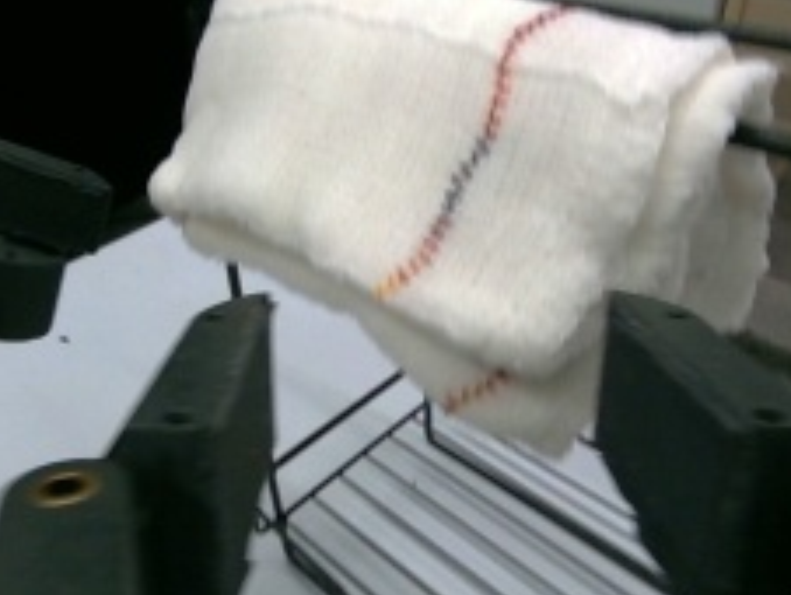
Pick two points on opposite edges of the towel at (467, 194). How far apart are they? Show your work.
Real size ≈ 8.0 cm
Opposite edges: (406, 371), (536, 1)
Size in the image = √((536 - 406)² + (371 - 1)²) = 392 px
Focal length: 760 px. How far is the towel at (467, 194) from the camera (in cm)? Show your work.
Depth = focal length × real size / size in the image = 760 × 8.0 / 392 = 15.5 cm
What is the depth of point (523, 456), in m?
0.42
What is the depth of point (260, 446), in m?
0.09
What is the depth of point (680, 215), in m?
0.13
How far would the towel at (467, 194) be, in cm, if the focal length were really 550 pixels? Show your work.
Depth = focal length × real size / size in the image = 550 × 8.0 / 392 = 11.2 cm
